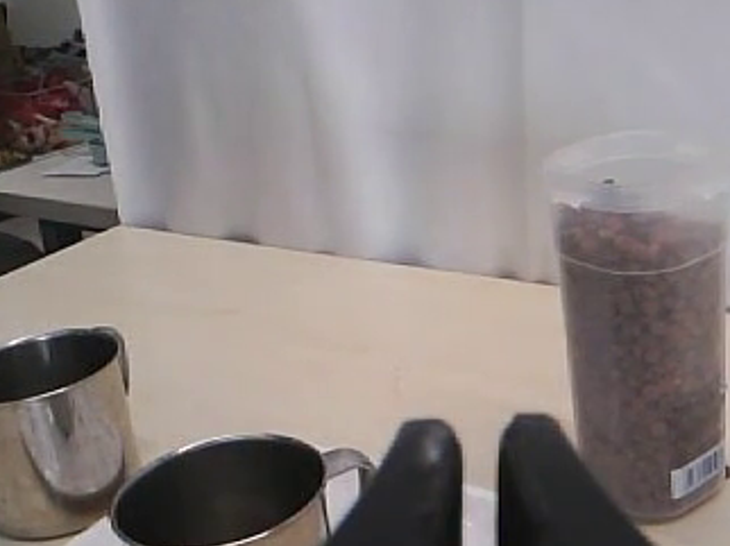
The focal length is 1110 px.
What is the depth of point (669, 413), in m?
0.494
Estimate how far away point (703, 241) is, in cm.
46.9
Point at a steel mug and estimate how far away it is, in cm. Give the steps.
Pixel: (39, 399)
Endpoints: (26, 337), (88, 524)
Size in pixels = sqrt((88 - 26)^2 + (524 - 337)^2) = 197 px
Physical size: about 10.0 cm
Distance from the camera = focal length * physical size / size in pixels = 1110 * 10.0 / 197 = 56.3 cm
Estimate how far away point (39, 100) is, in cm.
252.9
